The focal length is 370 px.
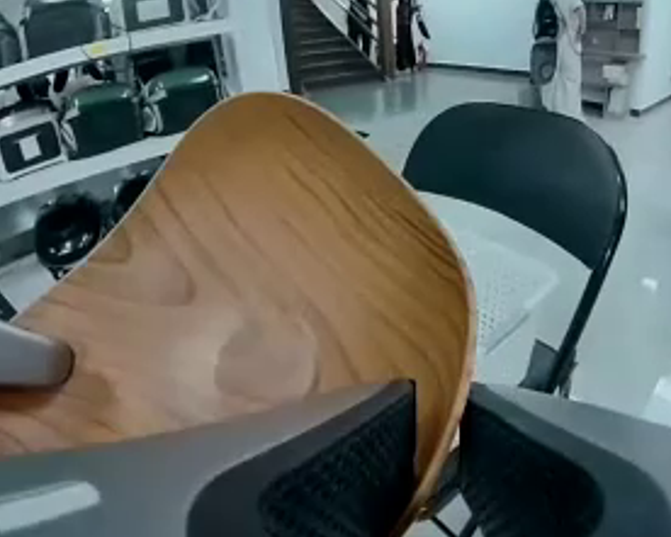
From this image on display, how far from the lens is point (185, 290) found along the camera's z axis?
0.708 ft

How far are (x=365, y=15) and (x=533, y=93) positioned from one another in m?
2.661

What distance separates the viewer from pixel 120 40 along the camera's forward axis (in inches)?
44.31

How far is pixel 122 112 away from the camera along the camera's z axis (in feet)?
4.341

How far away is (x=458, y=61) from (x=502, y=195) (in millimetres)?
5008

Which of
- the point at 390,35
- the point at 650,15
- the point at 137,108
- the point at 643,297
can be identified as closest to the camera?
the point at 643,297

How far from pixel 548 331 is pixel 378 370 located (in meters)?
1.164

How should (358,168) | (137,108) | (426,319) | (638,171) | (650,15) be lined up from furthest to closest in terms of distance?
1. (650,15)
2. (638,171)
3. (137,108)
4. (358,168)
5. (426,319)

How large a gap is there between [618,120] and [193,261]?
4050 mm

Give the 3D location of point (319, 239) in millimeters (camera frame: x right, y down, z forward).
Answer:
(-8, -15, 191)

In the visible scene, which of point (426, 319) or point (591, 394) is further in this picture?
point (591, 394)

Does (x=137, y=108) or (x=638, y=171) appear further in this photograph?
(x=638, y=171)

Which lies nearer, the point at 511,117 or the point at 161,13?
the point at 511,117

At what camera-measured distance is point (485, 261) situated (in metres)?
0.519

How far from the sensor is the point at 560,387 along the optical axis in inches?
20.69

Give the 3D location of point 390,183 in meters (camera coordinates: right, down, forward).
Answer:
(0.023, -0.037, 0.159)

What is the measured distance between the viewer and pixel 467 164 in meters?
0.590

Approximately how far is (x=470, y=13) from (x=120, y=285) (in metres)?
5.371

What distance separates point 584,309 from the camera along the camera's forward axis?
16.63 inches

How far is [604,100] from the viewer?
9.459 ft

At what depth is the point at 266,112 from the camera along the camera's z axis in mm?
190

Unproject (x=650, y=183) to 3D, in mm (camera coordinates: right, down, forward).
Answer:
(1923, -471, 1684)
